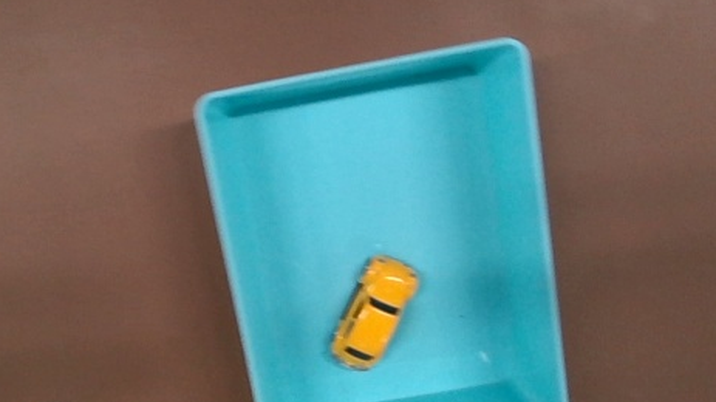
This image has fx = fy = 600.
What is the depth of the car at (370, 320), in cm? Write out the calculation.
Real size ≈ 10.6 cm
Edges: (348, 365), (400, 261)
Size in the image = sqrt((400 - 348)^2 + (365 - 261)^2) = 116 px
Distance from the camera = focal length * real size / size in the image = 600 * 10.6 / 116 = 54.8 cm
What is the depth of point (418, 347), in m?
0.567
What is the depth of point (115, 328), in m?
0.570
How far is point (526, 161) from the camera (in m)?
0.453
